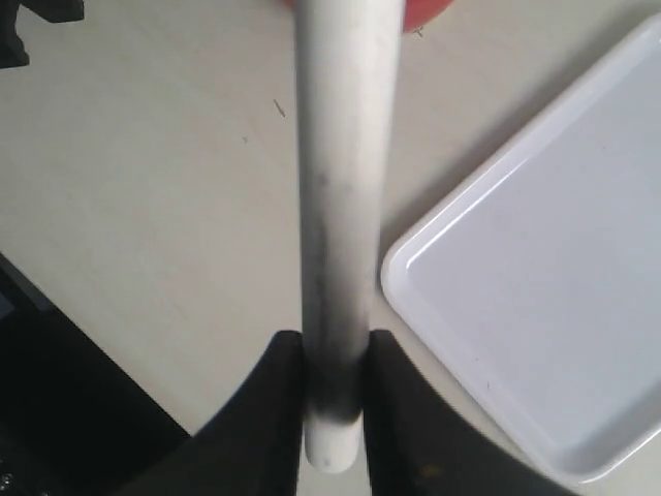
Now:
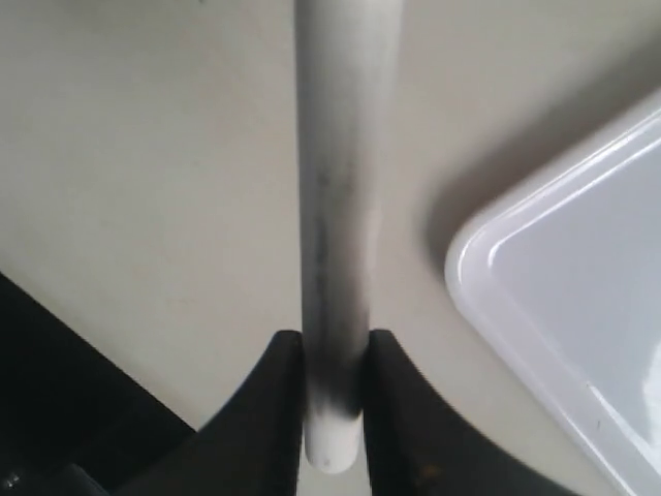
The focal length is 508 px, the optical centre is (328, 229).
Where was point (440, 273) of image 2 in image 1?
[378, 281]
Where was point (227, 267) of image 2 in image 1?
[242, 293]
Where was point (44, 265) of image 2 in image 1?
[107, 303]
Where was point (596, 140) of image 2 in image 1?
[452, 195]
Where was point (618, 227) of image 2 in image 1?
[473, 245]
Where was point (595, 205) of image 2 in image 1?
[458, 232]
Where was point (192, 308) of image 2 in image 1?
[213, 328]
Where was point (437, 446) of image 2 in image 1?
on the gripper
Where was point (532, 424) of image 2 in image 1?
[448, 394]
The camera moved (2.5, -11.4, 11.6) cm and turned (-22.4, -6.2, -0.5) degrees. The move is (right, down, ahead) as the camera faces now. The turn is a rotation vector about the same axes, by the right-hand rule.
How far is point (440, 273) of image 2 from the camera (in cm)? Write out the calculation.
Same point in image 1: (378, 281)
Lens distortion: small
Without the rotation = (378, 281) rotated by (22.4, 6.2, 0.5) degrees = (438, 78)
Parallax in y = 78 − 273 = -195 px
Pixels from centre = 78 − 229 = -151 px
Depth = (focal length × move down − pixels from centre × move ahead) ÷ parallax = (508 × (-11.4) − (-151) × 11.6) ÷ (-195) = (-5791.2 − (-1751.6)) ÷ (-195) = -4039.6 ÷ (-195) = 20.7 cm
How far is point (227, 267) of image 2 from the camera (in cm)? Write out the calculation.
Same point in image 1: (242, 293)
Lens distortion: small
Without the rotation = (242, 293) rotated by (22.4, 6.2, 0.5) degrees = (297, 91)
Parallax in y = 91 − 267 = -176 px
Pixels from centre = 91 − 229 = -138 px
Depth = (focal length × move down − pixels from centre × move ahead) ÷ parallax = (508 × (-11.4) − (-138) × 11.6) ÷ (-176) = (-5791.2 − (-1600.8)) ÷ (-176) = -4190.4 ÷ (-176) = 23.8 cm
